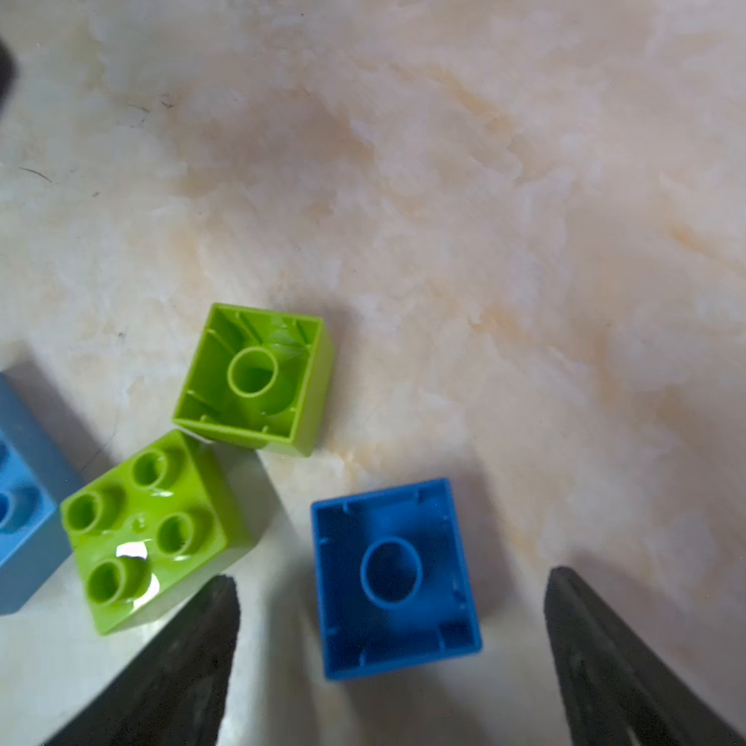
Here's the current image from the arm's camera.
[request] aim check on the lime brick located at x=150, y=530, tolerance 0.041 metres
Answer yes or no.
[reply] no
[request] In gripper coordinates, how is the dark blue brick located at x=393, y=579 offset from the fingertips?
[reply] 0.000 metres to the left / 0.004 metres up / 0.001 metres forward
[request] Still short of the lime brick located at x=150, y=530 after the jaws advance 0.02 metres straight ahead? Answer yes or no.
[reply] no
